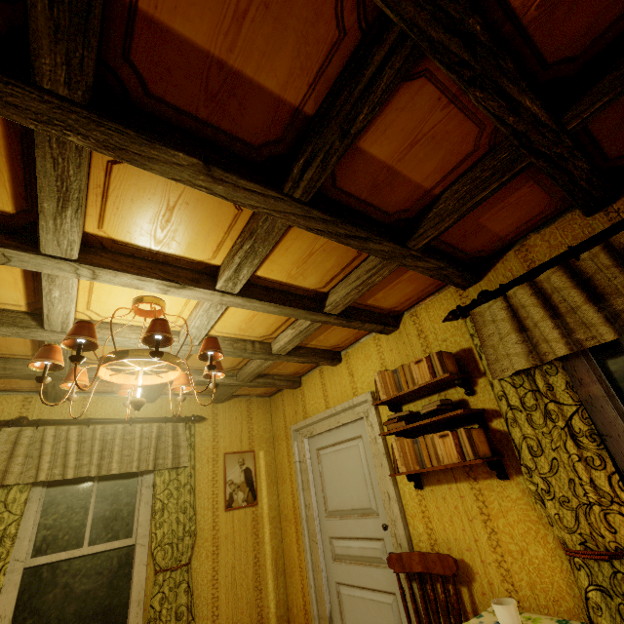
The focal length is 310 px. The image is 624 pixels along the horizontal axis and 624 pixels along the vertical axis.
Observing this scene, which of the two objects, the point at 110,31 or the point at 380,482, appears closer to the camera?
the point at 110,31

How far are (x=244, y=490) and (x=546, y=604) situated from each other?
3.10 metres

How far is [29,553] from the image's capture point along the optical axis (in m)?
2.73

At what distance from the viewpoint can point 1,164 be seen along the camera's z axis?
4.02 feet

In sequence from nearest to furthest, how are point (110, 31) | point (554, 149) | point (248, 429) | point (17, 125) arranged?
1. point (110, 31)
2. point (17, 125)
3. point (554, 149)
4. point (248, 429)

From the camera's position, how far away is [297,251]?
6.37 feet

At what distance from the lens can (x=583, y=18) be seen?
1096mm

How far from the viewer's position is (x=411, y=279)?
2.44 metres

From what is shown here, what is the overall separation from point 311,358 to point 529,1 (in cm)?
280

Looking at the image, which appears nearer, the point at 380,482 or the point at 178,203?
the point at 178,203

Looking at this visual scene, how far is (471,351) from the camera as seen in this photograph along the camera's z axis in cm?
234

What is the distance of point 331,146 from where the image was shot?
4.11 ft

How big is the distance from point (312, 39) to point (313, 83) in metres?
0.13

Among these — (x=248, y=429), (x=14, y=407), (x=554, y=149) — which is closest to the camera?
(x=554, y=149)

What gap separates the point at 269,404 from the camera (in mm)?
4668

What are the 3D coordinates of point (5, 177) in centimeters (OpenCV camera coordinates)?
(-125, -55, 127)

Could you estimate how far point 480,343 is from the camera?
2.07 meters

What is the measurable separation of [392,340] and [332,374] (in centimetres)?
94

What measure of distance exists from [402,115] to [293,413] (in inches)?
142

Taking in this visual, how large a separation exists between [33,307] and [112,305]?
456mm

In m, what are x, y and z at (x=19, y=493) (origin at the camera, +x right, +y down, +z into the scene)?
(-2.57, 1.60, 2.74)

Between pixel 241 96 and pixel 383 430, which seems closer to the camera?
pixel 241 96

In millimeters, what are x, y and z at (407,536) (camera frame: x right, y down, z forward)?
(753, 1780, 2471)
